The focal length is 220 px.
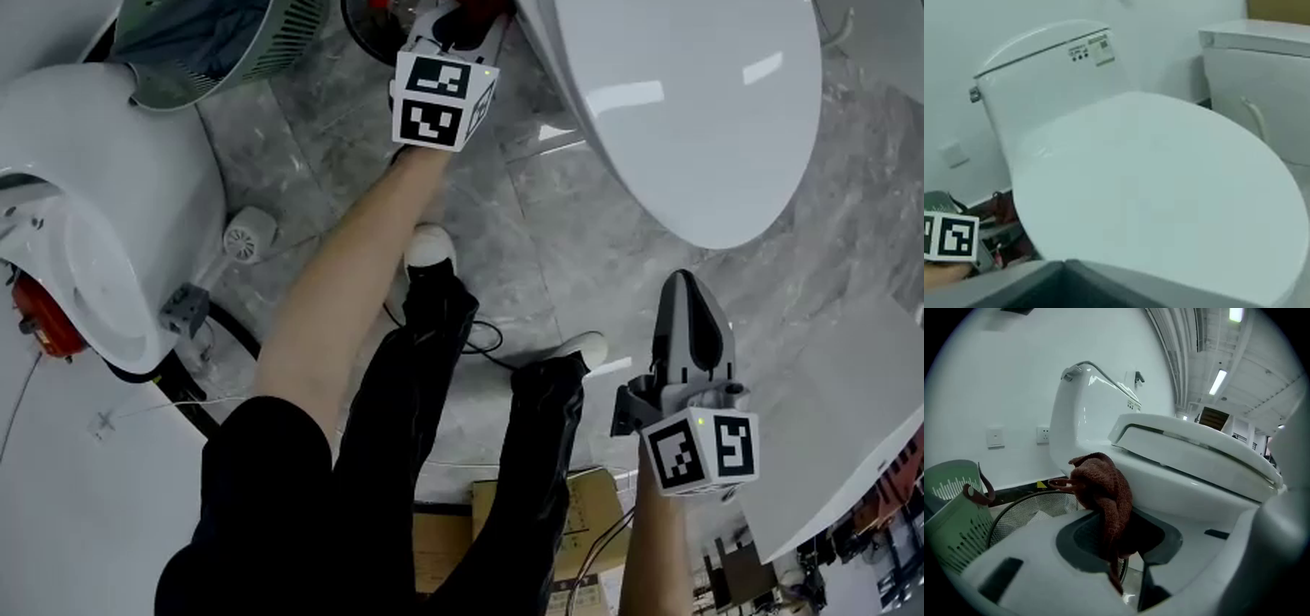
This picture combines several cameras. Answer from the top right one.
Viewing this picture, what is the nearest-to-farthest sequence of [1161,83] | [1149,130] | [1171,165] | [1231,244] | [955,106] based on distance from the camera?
1. [1231,244]
2. [1171,165]
3. [1149,130]
4. [955,106]
5. [1161,83]

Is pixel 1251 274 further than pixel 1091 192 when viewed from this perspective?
No

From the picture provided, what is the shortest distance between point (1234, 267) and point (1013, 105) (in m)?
0.501

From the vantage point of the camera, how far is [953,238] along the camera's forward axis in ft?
0.789

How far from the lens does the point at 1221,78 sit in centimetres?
98.8

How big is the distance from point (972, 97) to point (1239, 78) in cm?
98.0

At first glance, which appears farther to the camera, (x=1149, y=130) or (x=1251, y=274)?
(x=1149, y=130)

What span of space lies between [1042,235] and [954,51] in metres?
0.753

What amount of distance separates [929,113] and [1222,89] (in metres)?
1.239

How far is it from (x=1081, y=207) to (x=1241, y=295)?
183 millimetres

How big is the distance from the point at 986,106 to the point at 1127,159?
1.192 feet

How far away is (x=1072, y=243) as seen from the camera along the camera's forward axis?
222 mm

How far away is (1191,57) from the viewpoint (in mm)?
1143

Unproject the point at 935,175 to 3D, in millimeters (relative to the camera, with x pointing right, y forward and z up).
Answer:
(-724, 718, -91)

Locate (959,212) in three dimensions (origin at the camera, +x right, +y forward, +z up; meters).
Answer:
(-0.484, 0.579, -0.190)

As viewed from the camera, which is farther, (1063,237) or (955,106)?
(955,106)

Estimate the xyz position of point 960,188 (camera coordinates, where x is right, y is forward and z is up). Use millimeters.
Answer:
(-651, 794, -152)

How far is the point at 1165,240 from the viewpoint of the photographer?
21.1cm

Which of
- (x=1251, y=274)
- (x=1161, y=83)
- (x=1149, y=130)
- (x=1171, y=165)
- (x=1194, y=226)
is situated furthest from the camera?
(x=1161, y=83)

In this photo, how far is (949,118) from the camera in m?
0.679

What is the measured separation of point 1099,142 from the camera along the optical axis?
0.370 metres

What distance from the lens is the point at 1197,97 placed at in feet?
4.185

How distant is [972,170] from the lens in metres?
0.795
